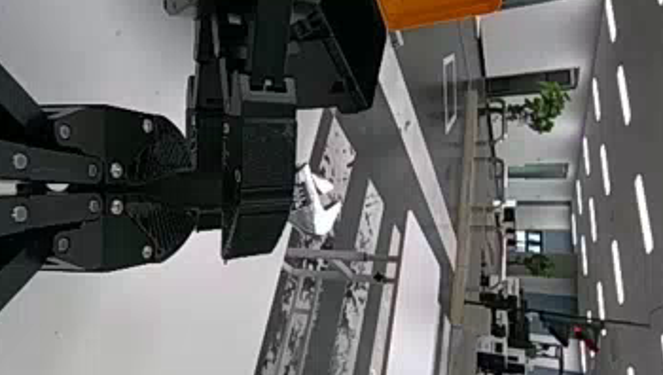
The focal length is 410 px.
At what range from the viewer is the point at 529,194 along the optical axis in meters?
11.32

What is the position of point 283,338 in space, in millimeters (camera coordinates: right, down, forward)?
(-238, 742, 2024)

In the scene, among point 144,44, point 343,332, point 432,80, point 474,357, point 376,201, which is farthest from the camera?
point 474,357

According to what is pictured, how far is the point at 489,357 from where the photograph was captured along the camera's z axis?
8.35 metres

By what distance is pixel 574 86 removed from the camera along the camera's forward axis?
9301 millimetres

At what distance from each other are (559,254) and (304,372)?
1130.8cm

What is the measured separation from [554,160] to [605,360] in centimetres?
490.0

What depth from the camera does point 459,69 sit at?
24.751ft

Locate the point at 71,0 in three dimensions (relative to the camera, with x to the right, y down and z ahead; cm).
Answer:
(-22.7, -16.3, 35.2)

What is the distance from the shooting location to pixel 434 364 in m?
5.41

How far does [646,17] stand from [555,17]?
8.638ft

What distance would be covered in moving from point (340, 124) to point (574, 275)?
11.30 m

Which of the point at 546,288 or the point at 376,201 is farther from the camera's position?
the point at 546,288

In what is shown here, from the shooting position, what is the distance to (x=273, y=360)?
76.58 inches

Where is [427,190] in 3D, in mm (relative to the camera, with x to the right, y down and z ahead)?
(1149, 33, 4970)

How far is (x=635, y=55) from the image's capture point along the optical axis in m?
6.38

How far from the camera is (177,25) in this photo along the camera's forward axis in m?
0.46

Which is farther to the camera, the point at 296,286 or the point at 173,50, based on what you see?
the point at 296,286

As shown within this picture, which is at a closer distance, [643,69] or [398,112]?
[398,112]

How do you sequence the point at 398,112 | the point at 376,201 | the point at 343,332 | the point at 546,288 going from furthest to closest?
the point at 546,288 → the point at 398,112 → the point at 376,201 → the point at 343,332

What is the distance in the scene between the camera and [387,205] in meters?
3.57

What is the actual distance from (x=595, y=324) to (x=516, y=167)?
630.7 cm

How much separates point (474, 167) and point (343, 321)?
5954 mm
